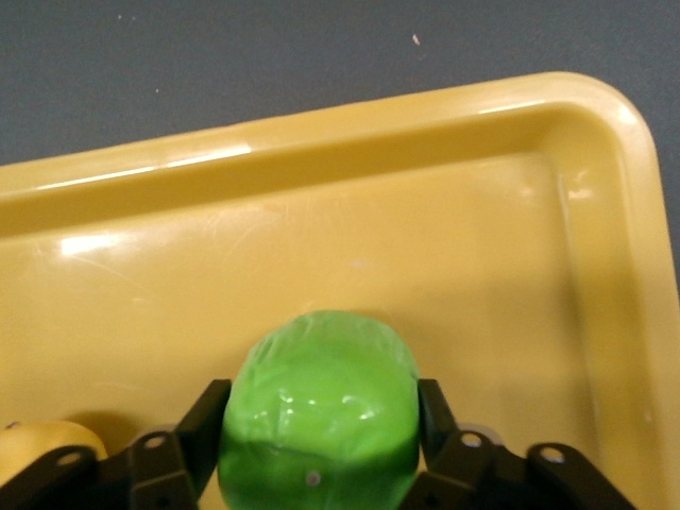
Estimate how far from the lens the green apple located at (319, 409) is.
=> About 4.7 in.
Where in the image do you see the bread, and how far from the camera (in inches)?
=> I can't tell, because I don't see any bread.
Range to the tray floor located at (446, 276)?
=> The depth is 6.9 in.
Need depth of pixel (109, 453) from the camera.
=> Approximately 7.1 in.
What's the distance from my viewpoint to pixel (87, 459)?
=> The depth is 4.0 in.
